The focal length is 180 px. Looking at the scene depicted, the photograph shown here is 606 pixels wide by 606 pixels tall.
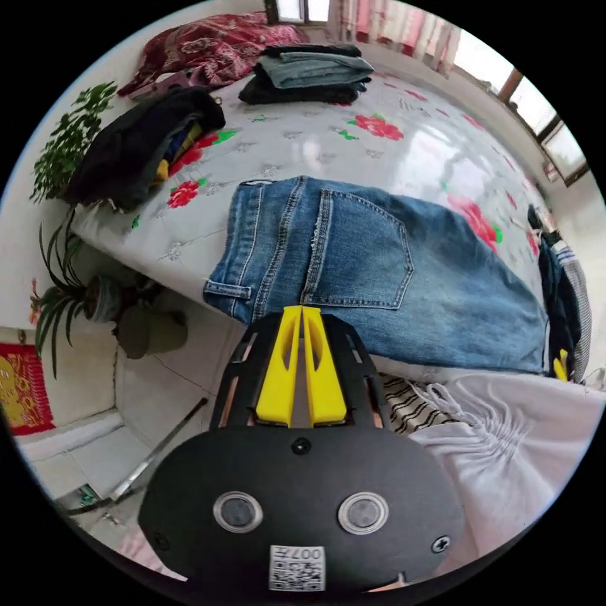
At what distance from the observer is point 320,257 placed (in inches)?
9.31

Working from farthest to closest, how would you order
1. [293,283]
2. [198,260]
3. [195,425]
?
[195,425]
[198,260]
[293,283]

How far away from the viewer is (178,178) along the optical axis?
1.149ft

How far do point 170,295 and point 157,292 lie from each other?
13.7 cm

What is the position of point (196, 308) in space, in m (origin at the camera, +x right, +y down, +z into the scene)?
(-0.939, 0.001, 1.347)

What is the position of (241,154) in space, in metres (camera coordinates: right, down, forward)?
(-0.178, -0.424, 0.359)

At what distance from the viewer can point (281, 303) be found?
0.769 feet

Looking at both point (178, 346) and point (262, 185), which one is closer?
point (262, 185)

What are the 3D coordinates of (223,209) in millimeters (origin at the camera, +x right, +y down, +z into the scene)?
(-182, -219, 334)

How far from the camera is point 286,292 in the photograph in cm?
23.6

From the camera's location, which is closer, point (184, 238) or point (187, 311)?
point (184, 238)

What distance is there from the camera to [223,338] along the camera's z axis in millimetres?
1324

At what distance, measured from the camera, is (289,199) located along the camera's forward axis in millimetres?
251

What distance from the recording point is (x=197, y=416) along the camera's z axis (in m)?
1.191

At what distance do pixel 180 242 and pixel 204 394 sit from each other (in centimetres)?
140.3

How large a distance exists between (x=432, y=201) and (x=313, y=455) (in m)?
0.571

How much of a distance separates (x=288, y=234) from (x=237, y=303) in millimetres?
123

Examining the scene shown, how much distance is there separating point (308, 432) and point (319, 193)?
0.301 metres

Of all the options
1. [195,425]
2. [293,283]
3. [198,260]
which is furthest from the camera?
[195,425]

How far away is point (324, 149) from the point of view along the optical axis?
36.4 cm

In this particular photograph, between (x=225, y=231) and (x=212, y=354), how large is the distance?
4.158 ft

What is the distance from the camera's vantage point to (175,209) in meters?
0.332

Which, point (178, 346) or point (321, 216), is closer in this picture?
point (321, 216)
